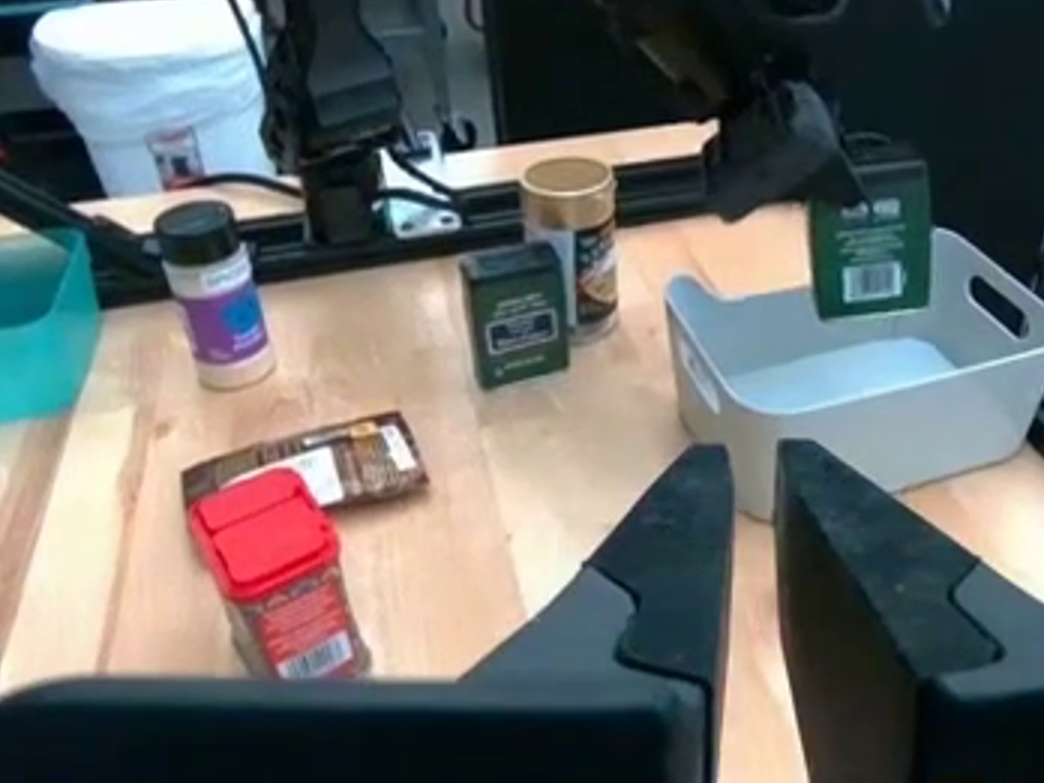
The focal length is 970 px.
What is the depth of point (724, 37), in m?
0.40
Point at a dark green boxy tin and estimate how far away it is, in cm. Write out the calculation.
Pixel: (868, 244)
Edge pixels: (811, 227), (931, 220)
Size in pixels = sqrt((931 - 811)^2 + (227 - 220)^2) = 120 px
Real size: about 5.9 cm
Depth = focal length * real size / size in pixels = 970 * 5.9 / 120 = 47.7 cm
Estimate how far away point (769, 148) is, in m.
0.37
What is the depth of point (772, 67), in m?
0.41
